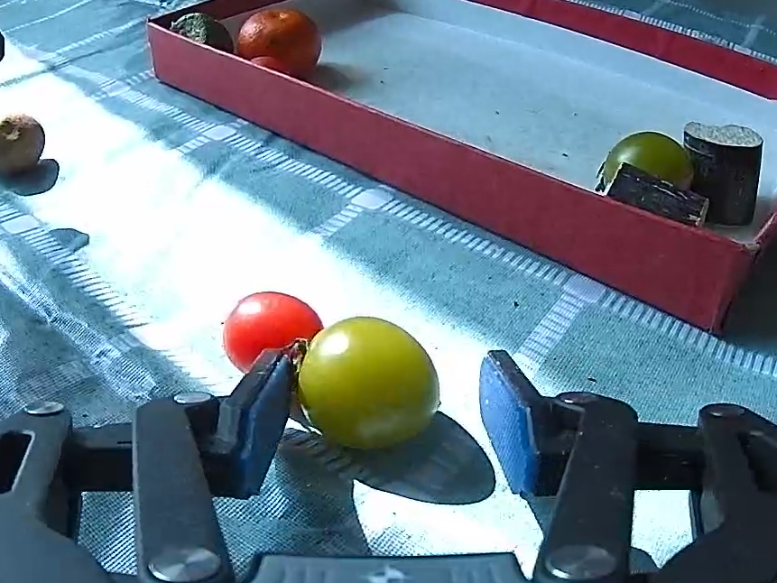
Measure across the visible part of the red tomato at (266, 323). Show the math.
True size ≈ 2.6 cm
Edges: (222, 346), (306, 303)
Size in pixels = sqrt((306 - 222)^2 + (346 - 303)^2) = 94 px
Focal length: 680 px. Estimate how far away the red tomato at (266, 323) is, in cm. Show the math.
Depth = focal length * true size / size in pixels = 680 * 2.6 / 94 = 18.8 cm
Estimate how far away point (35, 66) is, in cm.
38.2
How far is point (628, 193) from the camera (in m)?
0.21
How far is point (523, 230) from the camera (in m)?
0.23
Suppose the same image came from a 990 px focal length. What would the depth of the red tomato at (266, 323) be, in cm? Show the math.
Depth = focal length * true size / size in pixels = 990 * 2.6 / 94 = 27.4 cm
